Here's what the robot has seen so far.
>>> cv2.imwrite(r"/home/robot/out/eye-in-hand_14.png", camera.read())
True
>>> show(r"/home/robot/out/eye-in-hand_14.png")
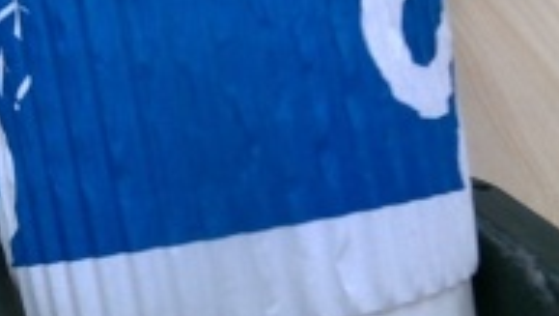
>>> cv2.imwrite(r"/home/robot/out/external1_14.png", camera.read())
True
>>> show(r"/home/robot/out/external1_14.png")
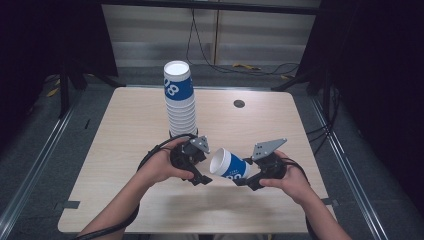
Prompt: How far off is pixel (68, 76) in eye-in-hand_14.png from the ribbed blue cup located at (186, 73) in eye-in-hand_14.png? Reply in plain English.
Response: As the crow flies, the ribbed blue cup located at (186, 73) in eye-in-hand_14.png to pixel (68, 76) in eye-in-hand_14.png is 0.012 m.

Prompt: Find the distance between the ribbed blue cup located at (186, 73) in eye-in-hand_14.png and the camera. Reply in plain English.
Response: The camera sees the ribbed blue cup located at (186, 73) in eye-in-hand_14.png at a depth of 0.062 m.

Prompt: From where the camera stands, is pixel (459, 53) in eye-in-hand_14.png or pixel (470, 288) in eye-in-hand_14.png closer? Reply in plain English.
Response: Between pixel (459, 53) in eye-in-hand_14.png and pixel (470, 288) in eye-in-hand_14.png, the one that comes first in depth is pixel (470, 288) in eye-in-hand_14.png.

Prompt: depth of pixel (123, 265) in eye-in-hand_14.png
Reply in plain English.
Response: The depth of pixel (123, 265) in eye-in-hand_14.png is 0.064 m.

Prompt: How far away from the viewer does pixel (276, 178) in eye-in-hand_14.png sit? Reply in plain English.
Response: Relative to the camera, pixel (276, 178) in eye-in-hand_14.png sits at a depth of 0.065 m.

